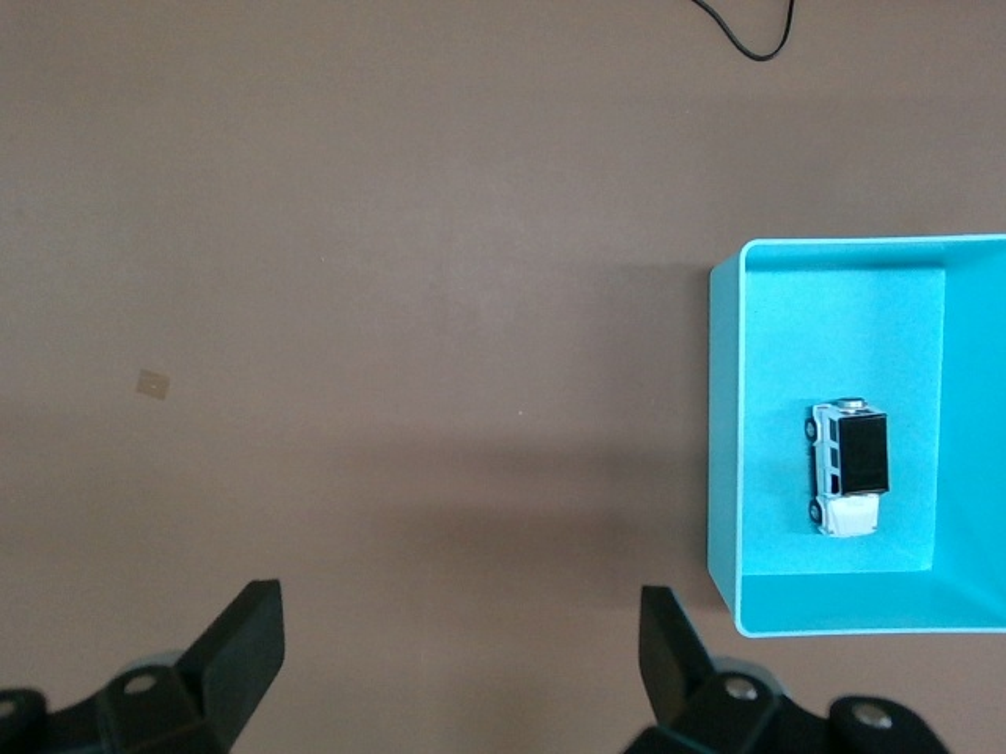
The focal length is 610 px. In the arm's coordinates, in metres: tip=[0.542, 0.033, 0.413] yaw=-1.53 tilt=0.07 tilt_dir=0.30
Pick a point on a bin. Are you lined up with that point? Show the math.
Bin: pixel (719, 442)
Spot straight below the gripper: (499, 420)
Gap right in the image ≈ 0.196 m
Gap up in the image ≈ -0.018 m
Image right, in the arm's axes = (cos(yaw), sin(yaw)) = (cos(-1.53), sin(-1.53)) = (0.041, -0.999)
Image up, in the arm's axes = (-sin(yaw), cos(yaw)) = (0.999, 0.041)
Move = gap right · image right + gap up · image up = 0.196 · (0.041, -0.999) + (-0.018) · (0.999, 0.041) = (-0.010, -0.197) m
New position = tip + move = (0.542, 0.033) + (-0.010, -0.197) = (0.532, -0.164) m
Distance to move = √((-0.010)² + (-0.197)²) = 0.197 m
Lined up (within 0.02 m)? 0.197 ≥ 0.02, so no
